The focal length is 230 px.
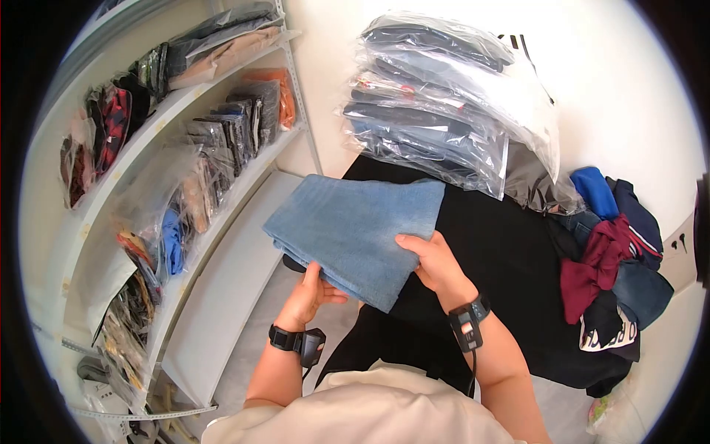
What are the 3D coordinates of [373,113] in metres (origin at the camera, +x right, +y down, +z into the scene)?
(0.014, -0.254, 0.446)

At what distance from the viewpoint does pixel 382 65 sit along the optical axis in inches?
13.70

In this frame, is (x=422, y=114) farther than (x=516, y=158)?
No

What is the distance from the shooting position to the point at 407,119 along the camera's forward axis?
0.42 m

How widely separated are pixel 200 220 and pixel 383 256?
603 millimetres

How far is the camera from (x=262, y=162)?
788 millimetres

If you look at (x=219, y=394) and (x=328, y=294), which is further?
(x=219, y=394)

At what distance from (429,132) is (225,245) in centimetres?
110.2

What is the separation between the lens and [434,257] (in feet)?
1.04

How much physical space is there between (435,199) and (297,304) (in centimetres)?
27.4

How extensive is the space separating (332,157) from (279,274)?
67.6 cm

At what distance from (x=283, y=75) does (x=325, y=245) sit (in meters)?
0.77

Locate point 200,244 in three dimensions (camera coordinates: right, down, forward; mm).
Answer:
(-551, 47, 606)

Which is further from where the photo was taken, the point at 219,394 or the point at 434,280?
the point at 219,394

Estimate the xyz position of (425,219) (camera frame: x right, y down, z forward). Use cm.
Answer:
(9.1, -1.7, 34.6)

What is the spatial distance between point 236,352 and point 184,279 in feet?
1.93

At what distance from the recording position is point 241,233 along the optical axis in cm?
104.3

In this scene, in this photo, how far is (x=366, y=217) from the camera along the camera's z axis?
39.7 cm

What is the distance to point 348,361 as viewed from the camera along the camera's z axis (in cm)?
50.8

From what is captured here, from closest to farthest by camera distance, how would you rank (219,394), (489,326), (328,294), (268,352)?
(489,326), (268,352), (328,294), (219,394)

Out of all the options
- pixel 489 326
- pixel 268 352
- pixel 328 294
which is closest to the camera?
pixel 489 326

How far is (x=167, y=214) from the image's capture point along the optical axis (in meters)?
0.46

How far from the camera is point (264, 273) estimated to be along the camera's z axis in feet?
3.42
